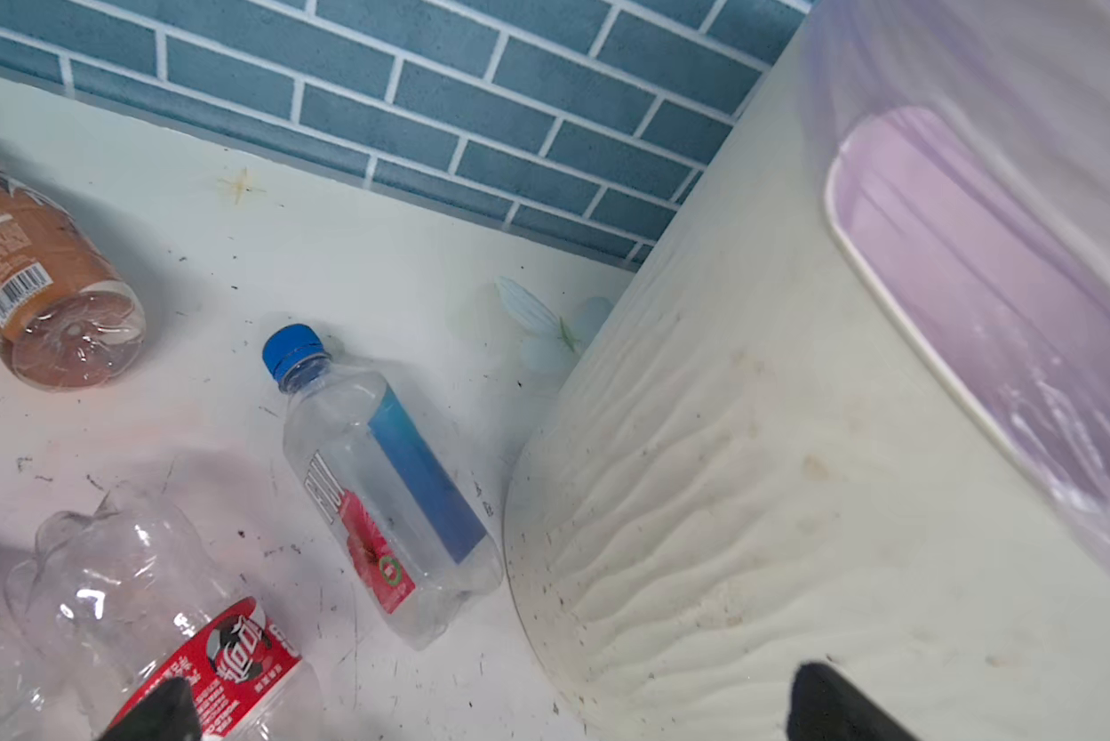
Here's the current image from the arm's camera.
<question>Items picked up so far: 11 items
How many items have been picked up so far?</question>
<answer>11 items</answer>
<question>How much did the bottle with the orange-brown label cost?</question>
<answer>The photo can't tell me its price.</answer>
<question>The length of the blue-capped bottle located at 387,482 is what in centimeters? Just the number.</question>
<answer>16</answer>
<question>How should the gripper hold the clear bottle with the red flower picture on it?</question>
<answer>Grip it gently around the middle, since thin plastic can crumple if squeezed hard.</answer>
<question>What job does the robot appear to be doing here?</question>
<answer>It seems to be clearing up empty plastic bottles, probably by putting them in the bin.</answer>
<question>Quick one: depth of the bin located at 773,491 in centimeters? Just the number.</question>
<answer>19</answer>
